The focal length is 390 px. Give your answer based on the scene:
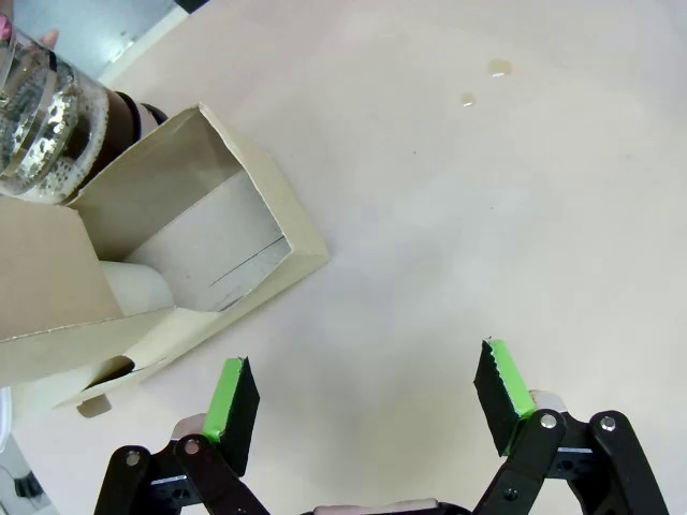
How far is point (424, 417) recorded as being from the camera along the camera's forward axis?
22.8 centimetres

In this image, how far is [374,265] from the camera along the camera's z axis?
0.781 feet

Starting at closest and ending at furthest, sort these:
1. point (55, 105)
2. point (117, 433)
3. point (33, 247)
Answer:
1. point (33, 247)
2. point (55, 105)
3. point (117, 433)

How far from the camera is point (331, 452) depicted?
0.235 metres

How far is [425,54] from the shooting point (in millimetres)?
240

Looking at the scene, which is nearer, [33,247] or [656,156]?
[33,247]

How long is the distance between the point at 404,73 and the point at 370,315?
163mm

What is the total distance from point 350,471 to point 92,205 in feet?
0.747

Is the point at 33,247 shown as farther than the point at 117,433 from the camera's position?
No

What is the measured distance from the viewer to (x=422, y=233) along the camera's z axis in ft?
0.770

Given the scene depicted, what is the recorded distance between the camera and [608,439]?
7.7cm

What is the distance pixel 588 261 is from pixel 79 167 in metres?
0.313

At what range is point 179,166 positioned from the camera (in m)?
0.205

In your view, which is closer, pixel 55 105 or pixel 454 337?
pixel 55 105

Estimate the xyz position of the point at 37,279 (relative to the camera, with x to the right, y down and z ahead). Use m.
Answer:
(-0.117, 0.006, 0.116)

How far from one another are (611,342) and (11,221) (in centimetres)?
33.3

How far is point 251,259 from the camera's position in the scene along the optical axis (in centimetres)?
25.0

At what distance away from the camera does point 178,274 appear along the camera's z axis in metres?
0.257

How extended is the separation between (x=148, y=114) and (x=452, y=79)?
0.706 ft

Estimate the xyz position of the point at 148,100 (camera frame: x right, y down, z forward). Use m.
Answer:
(-0.159, -0.133, 0.271)

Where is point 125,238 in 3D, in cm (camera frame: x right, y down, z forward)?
(-15.0, -1.7, 23.8)

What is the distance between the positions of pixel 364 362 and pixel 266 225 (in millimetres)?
107

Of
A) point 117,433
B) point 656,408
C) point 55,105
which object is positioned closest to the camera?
point 55,105
